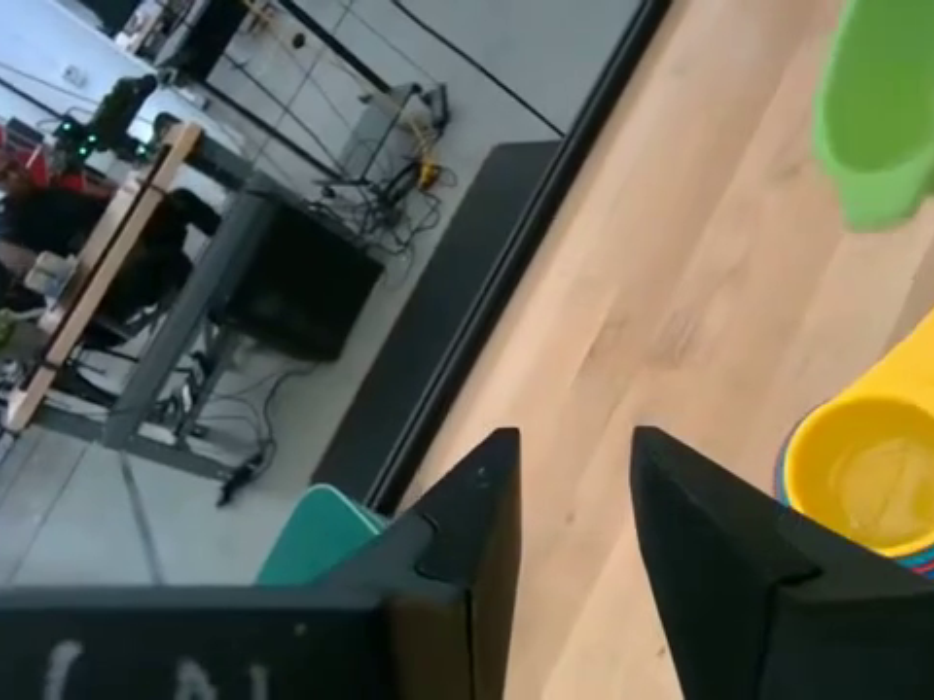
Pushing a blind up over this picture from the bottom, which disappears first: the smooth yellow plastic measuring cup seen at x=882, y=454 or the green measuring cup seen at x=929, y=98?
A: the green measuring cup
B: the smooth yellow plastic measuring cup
B
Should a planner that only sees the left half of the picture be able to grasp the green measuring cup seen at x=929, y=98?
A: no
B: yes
A
